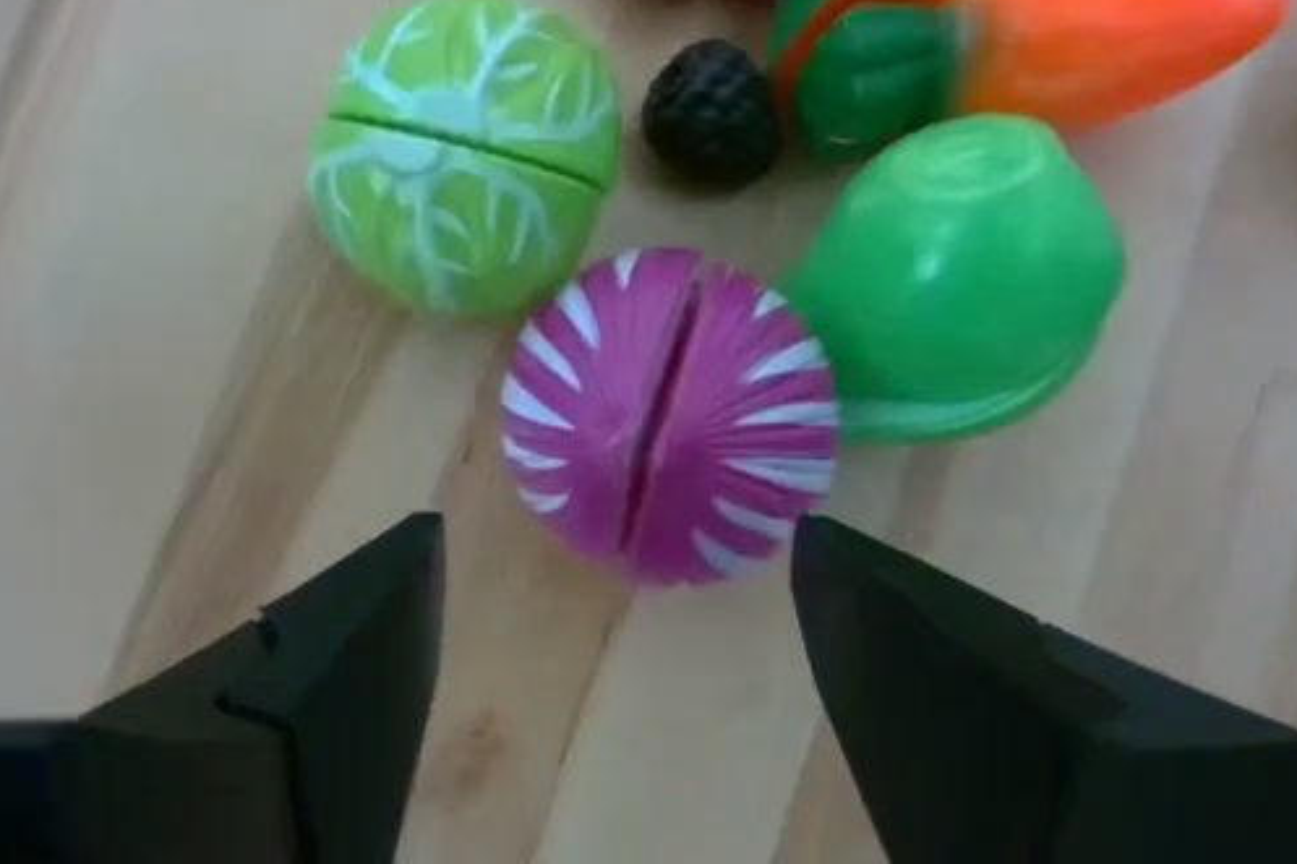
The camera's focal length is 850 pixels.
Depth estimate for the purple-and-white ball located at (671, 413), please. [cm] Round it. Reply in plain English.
Seen from the camera, the purple-and-white ball located at (671, 413) lies at a depth of 12 cm.
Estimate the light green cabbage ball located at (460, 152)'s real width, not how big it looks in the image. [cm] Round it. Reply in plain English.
The light green cabbage ball located at (460, 152) is roughly 4 cm across.
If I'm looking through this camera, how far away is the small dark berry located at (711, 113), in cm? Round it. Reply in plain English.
From where the picture was taken, the small dark berry located at (711, 113) is about 15 cm away.
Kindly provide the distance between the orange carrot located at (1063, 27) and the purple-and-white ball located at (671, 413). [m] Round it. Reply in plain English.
The segment joining the orange carrot located at (1063, 27) and the purple-and-white ball located at (671, 413) has a length of 0.10 m.
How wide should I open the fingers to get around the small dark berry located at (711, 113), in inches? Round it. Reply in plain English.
To grasp the small dark berry located at (711, 113), the gripper must open about 1 in.
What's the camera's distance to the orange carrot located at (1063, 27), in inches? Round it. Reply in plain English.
Looking through the camera, the orange carrot located at (1063, 27) is about 6 in away.
